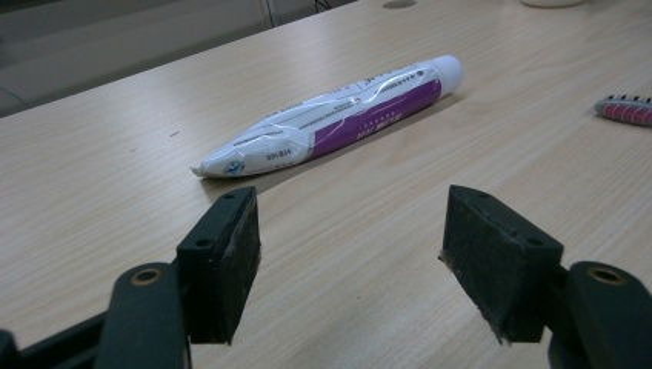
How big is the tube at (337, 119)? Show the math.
Real span ≈ 19.0 cm
Edge pixels: (196, 173), (461, 72)
Span in the image = √((461 - 196)² + (173 - 72)²) = 284 px
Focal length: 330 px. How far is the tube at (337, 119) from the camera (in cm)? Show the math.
Distance = focal length · real span / span in the image = 330 · 19.0 / 284 = 22.1 cm
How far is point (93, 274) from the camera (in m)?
0.164
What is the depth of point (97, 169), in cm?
24.0
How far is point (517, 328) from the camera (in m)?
0.071
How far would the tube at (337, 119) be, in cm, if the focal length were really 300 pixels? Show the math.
Distance = focal length · real span / span in the image = 300 · 19.0 / 284 = 20.1 cm
